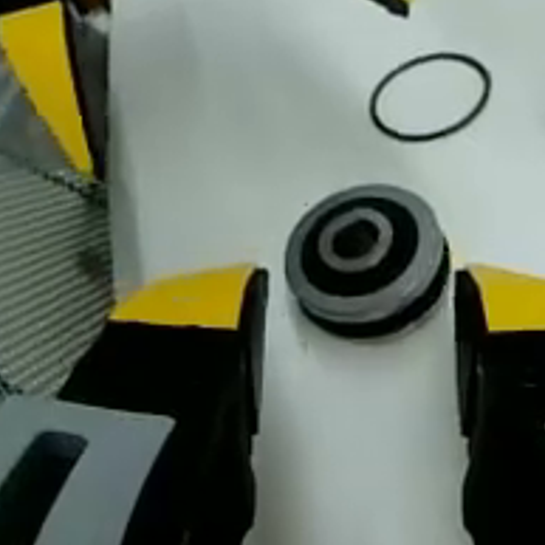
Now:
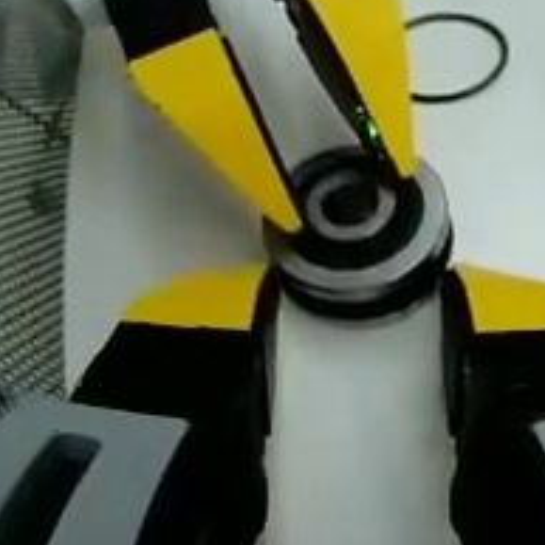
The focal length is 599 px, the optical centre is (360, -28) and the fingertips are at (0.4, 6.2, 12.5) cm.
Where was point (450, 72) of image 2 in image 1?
[436, 110]
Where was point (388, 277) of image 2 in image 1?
[392, 299]
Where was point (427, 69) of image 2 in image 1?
[415, 110]
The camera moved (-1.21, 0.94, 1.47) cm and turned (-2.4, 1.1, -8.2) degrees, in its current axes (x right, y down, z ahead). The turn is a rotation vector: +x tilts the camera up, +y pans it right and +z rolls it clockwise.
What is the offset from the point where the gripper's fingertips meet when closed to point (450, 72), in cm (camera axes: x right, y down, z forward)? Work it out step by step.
Same point in image 1: (436, 110)
Lens distortion: small
Without the rotation = (436, 110) rotated by (2.4, -1.1, 8.2) degrees = (405, 92)
Disparity in x = 405 − 450 = -45 px
Pixels from centre = 405 − 360 = 45 px
Depth = (focal length × move right − pixels from centre × move ahead) / disparity = (599 × (-1.21) − 45 × 1.47) / (-45) = (-724.79 − 66.15) / (-45) = -790.94 / (-45) = 17.6 cm
Right of the camera = (x − centre x) × depth / focal length = (450 − 360) × 17.6 / 599 = 2.6 cm
Down from the camera = (y − centre y) × depth / focal length = (72 − (-28)) × 17.6 / 599 = 2.9 cm
From the fingertips = (right, down, depth) − fingertips = (2.6, 2.9, 17.6) − (0.4, 6.2, 12.5) = (2.2, -3.3, 5.1) cm
Between the fingers? no
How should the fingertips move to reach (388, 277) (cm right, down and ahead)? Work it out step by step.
Same point in image 1: (392, 299)
Lens distortion: too large to triangulate
Depth ≈ 10.8 cm
Right of the camera ≈ 0.6 cm
Down from the camera ≈ 6.1 cm
From the fingertips = (right, down, depth) − fingertips = (0.6, 6.1, 10.8) − (0.4, 6.2, 12.5) = (0.2, -0.1, -1.7) cm
Between the fingers? yes
